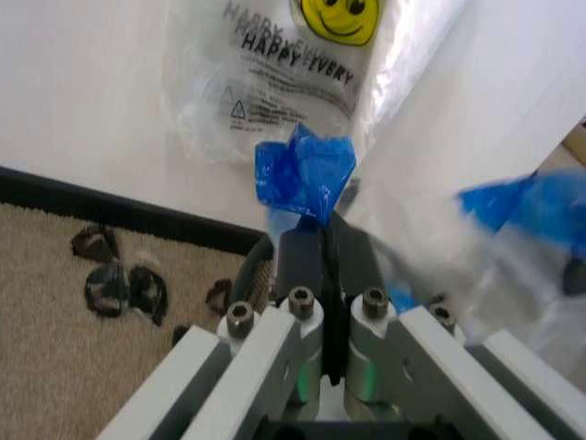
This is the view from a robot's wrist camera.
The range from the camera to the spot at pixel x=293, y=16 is 34.1 cm.
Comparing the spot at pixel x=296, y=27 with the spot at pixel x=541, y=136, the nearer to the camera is the spot at pixel x=296, y=27.
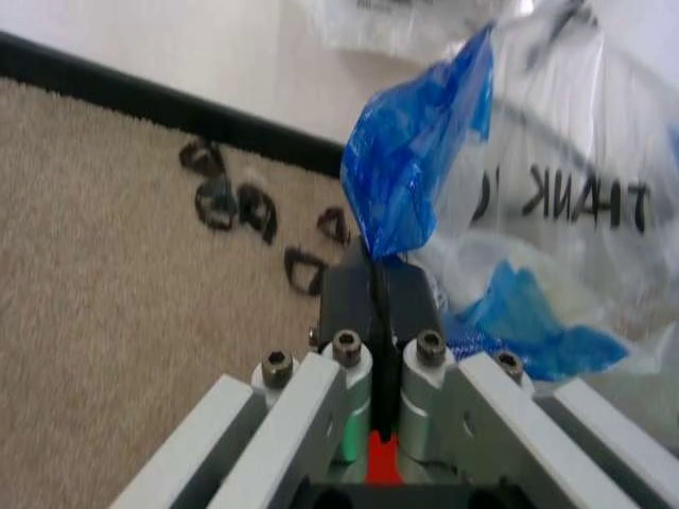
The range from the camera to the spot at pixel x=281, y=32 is 42.8 cm.
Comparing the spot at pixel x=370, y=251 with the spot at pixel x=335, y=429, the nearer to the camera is the spot at pixel x=335, y=429.
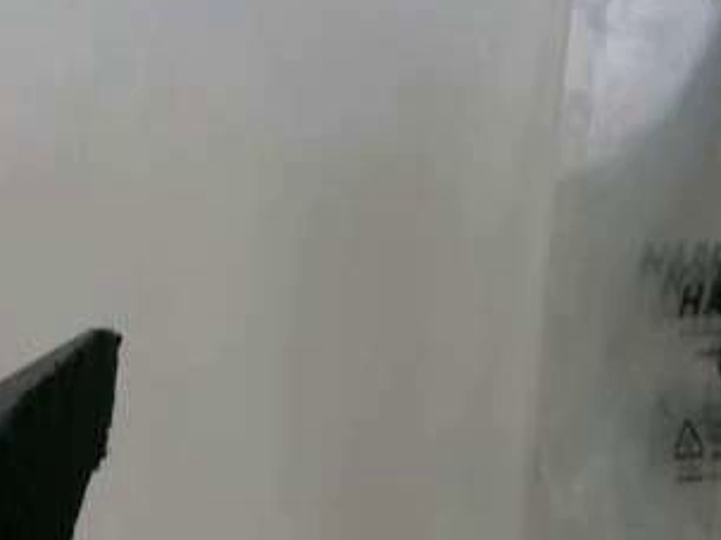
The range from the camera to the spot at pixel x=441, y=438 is 49.0 cm.
